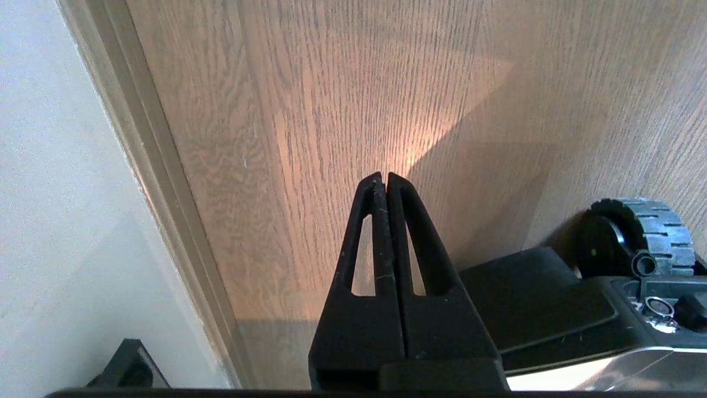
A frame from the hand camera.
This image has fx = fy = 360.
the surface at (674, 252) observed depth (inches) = 15.7
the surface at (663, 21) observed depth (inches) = 14.5
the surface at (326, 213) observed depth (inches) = 20.9
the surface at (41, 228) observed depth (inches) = 11.9
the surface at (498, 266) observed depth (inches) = 19.6
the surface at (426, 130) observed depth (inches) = 17.7
